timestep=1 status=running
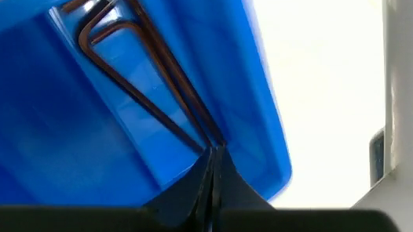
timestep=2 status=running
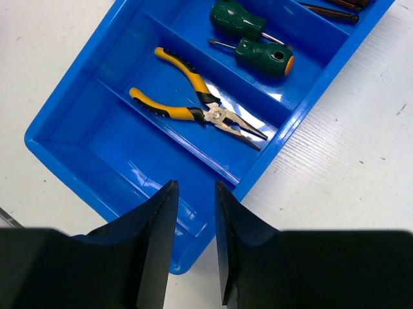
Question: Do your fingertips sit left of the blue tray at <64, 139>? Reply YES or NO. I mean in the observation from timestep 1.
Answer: NO

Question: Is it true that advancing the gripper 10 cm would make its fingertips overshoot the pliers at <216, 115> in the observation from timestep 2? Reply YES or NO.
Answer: NO

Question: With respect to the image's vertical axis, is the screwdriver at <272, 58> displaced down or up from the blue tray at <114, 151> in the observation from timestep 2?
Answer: Up

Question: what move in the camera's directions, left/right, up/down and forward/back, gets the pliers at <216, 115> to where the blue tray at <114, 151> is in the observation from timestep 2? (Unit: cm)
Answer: Left 12.5 cm, down 3.8 cm, forward 3.2 cm

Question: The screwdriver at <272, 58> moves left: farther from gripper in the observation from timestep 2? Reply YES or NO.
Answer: NO

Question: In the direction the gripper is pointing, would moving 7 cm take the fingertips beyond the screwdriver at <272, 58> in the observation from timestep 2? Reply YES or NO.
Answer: NO

